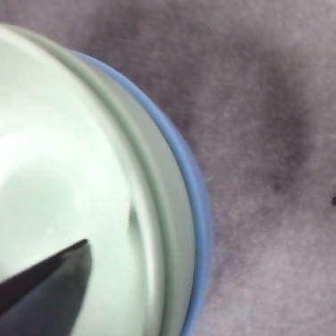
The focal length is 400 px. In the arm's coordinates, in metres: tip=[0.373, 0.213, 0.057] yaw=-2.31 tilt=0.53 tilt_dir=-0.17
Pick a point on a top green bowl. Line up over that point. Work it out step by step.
Top green bowl: pixel (27, 164)
Spot straight below the gripper: (220, 249)
Offset right in the image ≈ -0.088 m
Offset up in the image ≈ 0.031 m
Image right, in the arm's axes = (cos(yaw), sin(yaw)) = (cos(-2.31), sin(-2.31)) = (-0.674, -0.739)
Image up, in the arm's axes = (-sin(yaw), cos(yaw)) = (0.739, -0.674)
Move = offset right × image right + offset up × image up = -0.088 × (-0.674, -0.739) + 0.031 × (0.739, -0.674) = (0.082, 0.044) m
Goal = tip + move = (0.373, 0.213) + (0.082, 0.044) = (0.455, 0.257) m
Distance to move = √(0.082² + 0.044²) = 0.093 m
Lined up before moving (within 0.02 m)? 0.093 ≥ 0.02, so no
